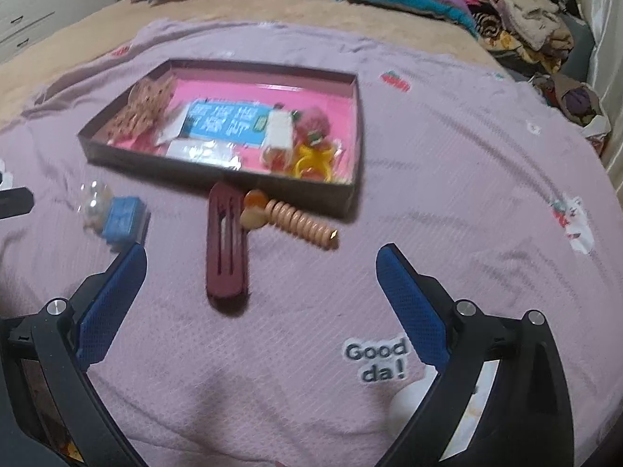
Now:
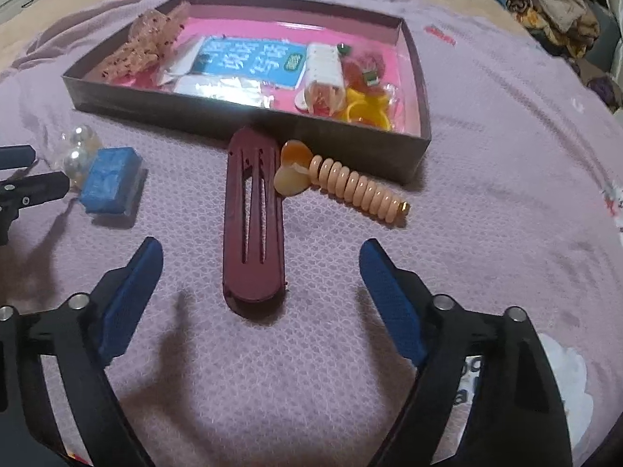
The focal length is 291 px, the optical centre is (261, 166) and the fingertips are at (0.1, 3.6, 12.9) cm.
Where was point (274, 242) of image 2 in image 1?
[240, 261]
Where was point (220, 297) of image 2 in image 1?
[205, 298]
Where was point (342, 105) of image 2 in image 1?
[292, 162]
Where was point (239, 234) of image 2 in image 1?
[216, 255]
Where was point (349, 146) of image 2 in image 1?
[298, 192]
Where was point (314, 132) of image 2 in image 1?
[271, 184]
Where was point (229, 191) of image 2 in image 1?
[209, 228]
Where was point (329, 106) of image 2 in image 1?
[282, 163]
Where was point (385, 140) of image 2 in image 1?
[323, 188]
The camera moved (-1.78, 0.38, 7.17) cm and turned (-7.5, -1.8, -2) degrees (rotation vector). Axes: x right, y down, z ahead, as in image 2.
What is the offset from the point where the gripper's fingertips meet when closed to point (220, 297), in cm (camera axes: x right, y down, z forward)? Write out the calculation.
Match in image 1: (205, 298)
Lens distortion: too large to triangulate
Depth by eye: about 13.3 cm
Right of the camera: about -2.0 cm
Down from the camera: about 6.5 cm
Offset = (right, down, depth) - fingertips = (-2.0, 6.5, 13.3) - (0.1, 3.6, 12.9) = (-2.1, 2.9, 0.4) cm
If I closed now, would that point be between the fingertips? no
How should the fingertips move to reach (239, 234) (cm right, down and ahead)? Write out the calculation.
Match in image 1: (216, 255)
Lens distortion: too large to triangulate
Depth by eye: about 14.5 cm
Right of the camera = (x - centre x) * depth / focal length = (239 - 261) * 14.5 / 291 = -1.1 cm
Down from the camera = (y - centre y) * depth / focal length = (234 - 166) * 14.5 / 291 = 3.4 cm
Offset = (right, down, depth) - fingertips = (-1.1, 3.4, 14.5) - (0.1, 3.6, 12.9) = (-1.2, -0.2, 1.6) cm
If I closed now, would that point be between the fingertips? no
